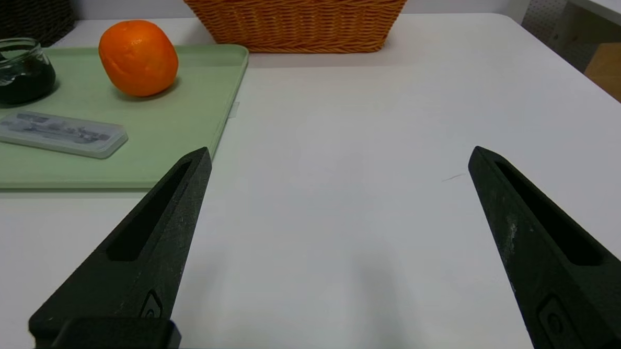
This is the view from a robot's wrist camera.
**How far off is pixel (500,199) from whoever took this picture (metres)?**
0.097 m

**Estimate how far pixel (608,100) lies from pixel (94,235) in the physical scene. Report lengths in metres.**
0.491 m

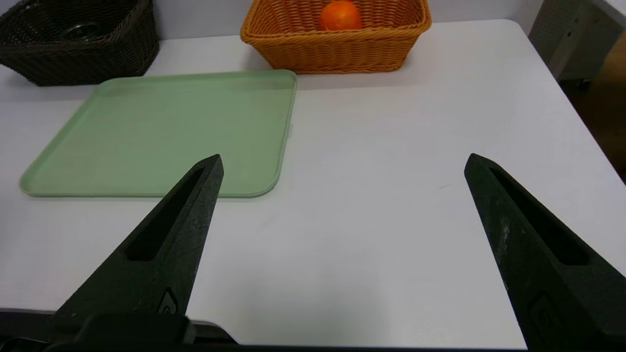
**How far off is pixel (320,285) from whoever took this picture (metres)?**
0.321 m

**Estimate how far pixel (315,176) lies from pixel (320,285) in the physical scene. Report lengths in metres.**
0.141 m

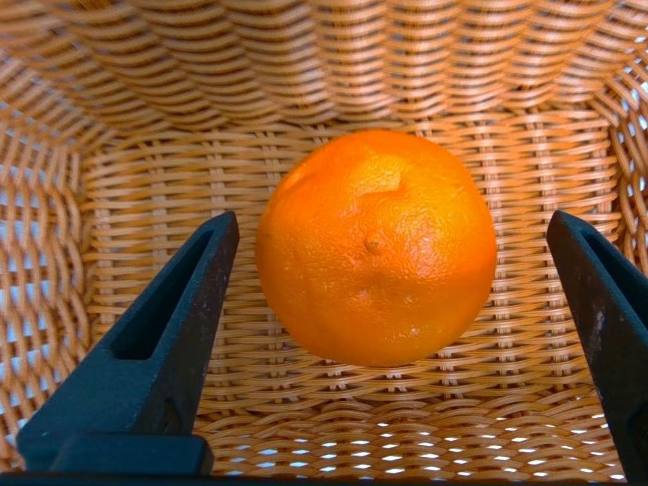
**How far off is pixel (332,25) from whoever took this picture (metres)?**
0.134 m

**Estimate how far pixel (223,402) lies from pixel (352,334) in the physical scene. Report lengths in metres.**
0.088 m

